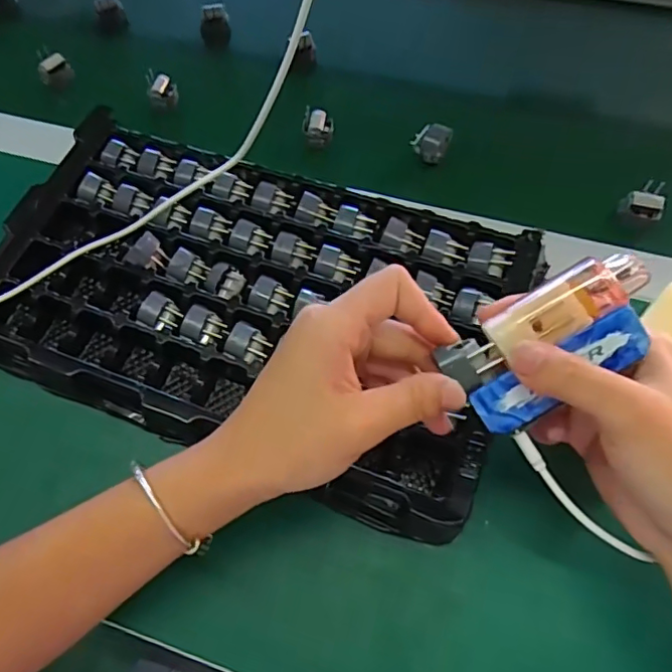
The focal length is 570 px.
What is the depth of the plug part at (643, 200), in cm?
42.6
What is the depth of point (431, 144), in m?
0.455
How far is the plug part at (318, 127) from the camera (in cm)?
48.2
